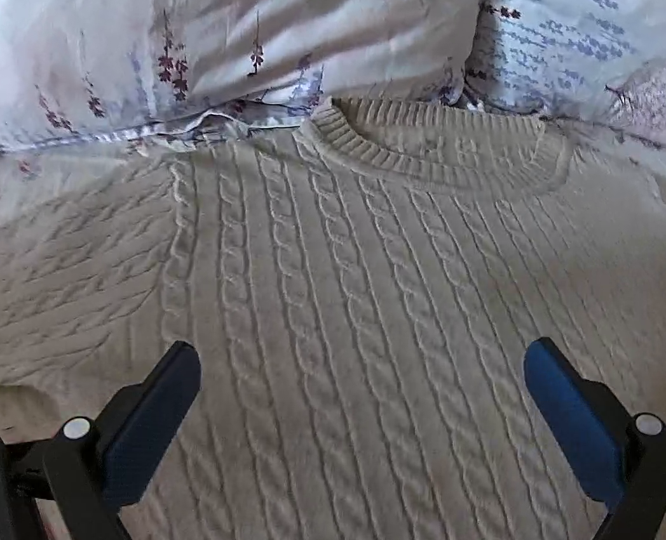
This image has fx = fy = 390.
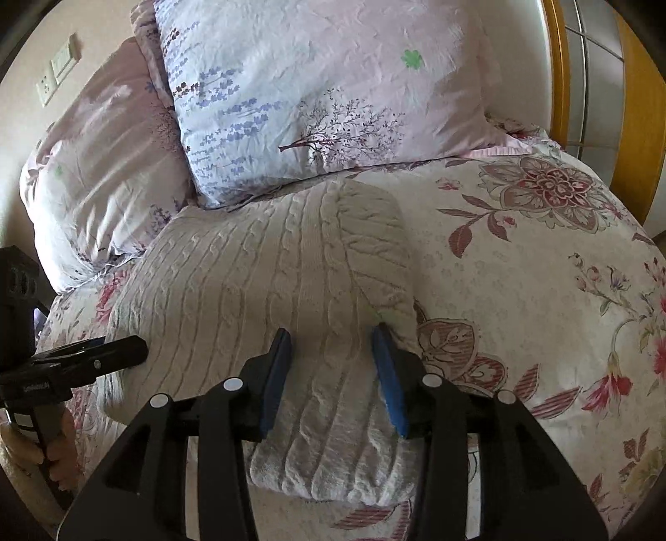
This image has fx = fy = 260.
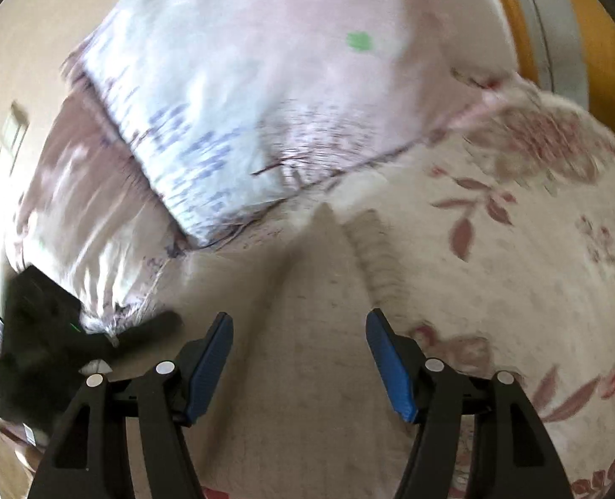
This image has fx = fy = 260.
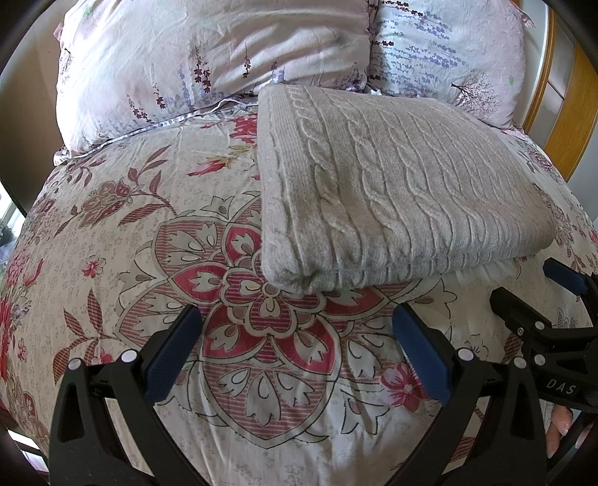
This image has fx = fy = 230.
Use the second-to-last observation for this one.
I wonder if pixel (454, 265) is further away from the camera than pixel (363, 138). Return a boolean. false
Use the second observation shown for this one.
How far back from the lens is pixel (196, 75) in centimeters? 19.8 centimeters
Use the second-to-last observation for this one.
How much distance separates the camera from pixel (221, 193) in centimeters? 27.0 centimeters
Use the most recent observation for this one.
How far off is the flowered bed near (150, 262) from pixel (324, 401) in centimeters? 13.4 centimeters
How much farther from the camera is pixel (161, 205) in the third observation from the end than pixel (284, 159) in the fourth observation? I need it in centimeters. 16.9 centimeters
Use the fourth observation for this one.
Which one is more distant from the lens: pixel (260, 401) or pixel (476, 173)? pixel (476, 173)
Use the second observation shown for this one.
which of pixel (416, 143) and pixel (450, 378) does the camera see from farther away pixel (416, 143)
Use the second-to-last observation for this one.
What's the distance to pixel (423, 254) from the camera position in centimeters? 17.1 centimeters
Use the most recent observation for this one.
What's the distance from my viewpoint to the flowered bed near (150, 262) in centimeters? 13.1 centimeters
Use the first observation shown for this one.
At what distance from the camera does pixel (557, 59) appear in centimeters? 27.7 centimeters
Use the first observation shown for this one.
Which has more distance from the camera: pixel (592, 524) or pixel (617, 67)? pixel (617, 67)
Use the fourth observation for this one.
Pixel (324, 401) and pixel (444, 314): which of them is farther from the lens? pixel (444, 314)
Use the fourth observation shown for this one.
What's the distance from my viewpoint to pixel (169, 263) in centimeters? 13.0 centimeters
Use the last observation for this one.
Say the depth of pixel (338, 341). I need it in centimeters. 10.3 centimeters
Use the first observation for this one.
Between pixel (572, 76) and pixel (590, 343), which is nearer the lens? pixel (590, 343)
